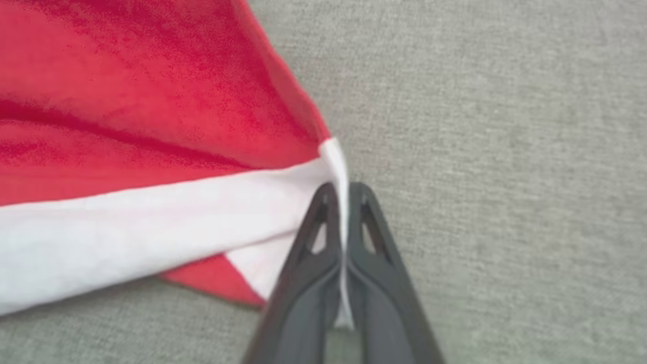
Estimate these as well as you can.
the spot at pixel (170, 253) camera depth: 11 cm
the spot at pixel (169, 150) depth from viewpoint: 13 cm
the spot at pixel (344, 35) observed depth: 16 cm
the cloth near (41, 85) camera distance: 13 cm
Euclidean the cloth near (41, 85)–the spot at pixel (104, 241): 5 cm
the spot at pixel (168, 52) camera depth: 14 cm
